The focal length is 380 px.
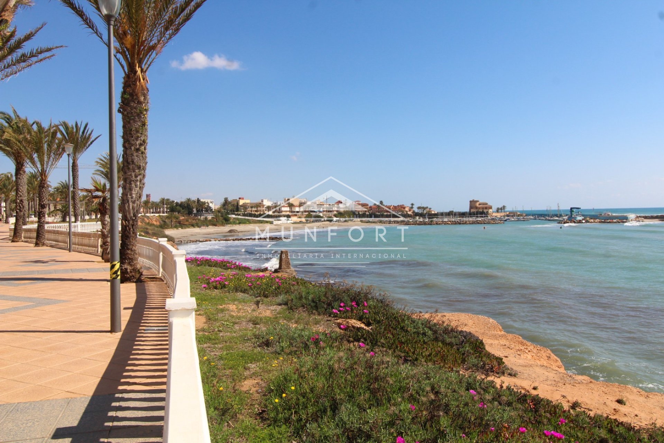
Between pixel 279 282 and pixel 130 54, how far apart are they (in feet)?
23.4

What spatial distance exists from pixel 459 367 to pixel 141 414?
15.1 feet

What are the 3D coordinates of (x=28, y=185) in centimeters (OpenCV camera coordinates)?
(-3784, -450, 4750)

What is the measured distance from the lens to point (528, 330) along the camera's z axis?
1179 centimetres

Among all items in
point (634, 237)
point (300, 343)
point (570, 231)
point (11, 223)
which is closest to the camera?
point (300, 343)

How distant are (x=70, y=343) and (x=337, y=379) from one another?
12.5 feet

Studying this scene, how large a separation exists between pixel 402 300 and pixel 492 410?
11424mm

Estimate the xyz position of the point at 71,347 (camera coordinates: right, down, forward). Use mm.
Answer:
(-3474, 1678, 5078)

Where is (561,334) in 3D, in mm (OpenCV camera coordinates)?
(6914, 3392, 11492)

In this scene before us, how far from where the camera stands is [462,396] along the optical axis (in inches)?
171

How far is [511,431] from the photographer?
12.2 ft

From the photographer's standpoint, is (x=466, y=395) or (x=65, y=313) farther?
(x=65, y=313)

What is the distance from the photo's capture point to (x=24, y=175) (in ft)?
72.4

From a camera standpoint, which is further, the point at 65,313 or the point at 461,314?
the point at 461,314

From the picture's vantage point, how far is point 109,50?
6.02 metres

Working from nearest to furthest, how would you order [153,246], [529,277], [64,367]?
[64,367], [153,246], [529,277]

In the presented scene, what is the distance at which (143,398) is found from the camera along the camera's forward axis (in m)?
3.57

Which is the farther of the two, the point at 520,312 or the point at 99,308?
the point at 520,312

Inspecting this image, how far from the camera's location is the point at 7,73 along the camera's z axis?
1153 centimetres

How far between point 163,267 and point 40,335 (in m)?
4.72

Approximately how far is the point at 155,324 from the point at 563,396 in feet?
22.0

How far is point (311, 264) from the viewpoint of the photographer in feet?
85.9

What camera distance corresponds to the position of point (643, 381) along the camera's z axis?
27.0 feet
